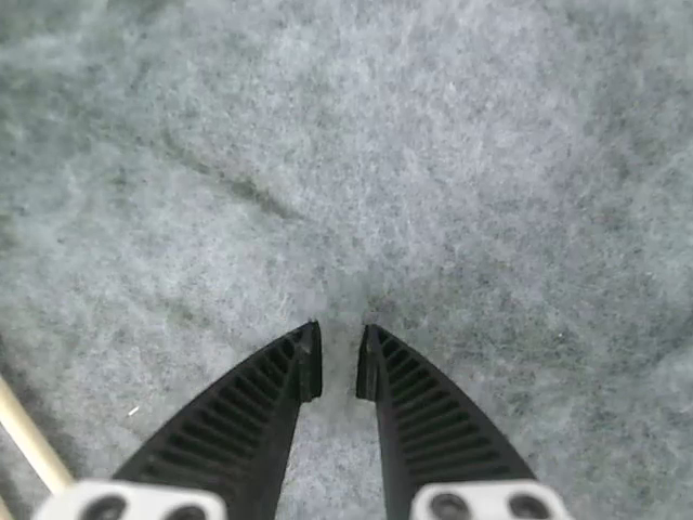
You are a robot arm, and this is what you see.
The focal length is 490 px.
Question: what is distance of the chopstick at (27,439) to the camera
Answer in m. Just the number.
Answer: 0.132

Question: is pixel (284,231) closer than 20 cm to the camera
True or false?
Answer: True

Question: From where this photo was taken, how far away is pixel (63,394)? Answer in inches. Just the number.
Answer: 5.2

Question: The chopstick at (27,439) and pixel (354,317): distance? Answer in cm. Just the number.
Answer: 9.4

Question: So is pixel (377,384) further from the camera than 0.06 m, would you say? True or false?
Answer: True

